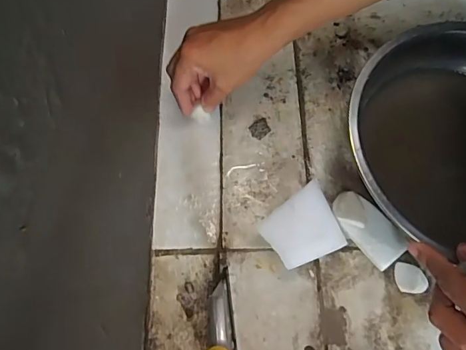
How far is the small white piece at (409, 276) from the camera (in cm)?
39.5
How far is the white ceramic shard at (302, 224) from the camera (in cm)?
40.8
